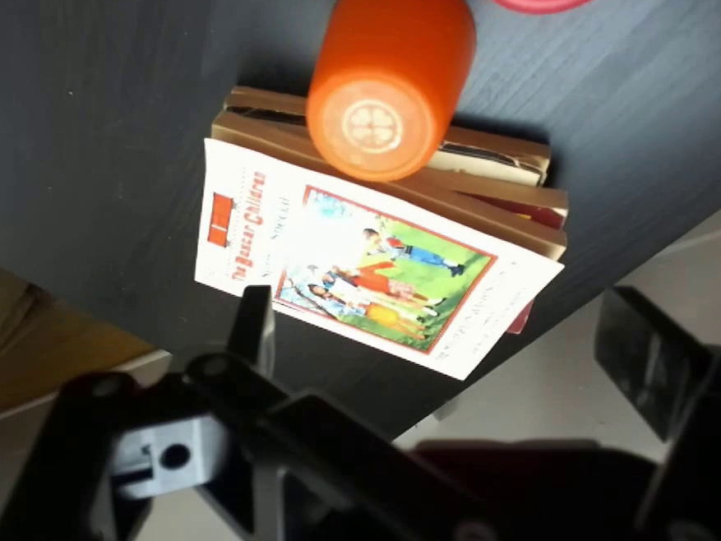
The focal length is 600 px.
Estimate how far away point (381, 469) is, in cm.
8.2
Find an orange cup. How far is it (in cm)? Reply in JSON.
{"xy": [398, 50], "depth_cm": 23.4}
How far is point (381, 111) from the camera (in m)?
0.238
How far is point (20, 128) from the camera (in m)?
0.403
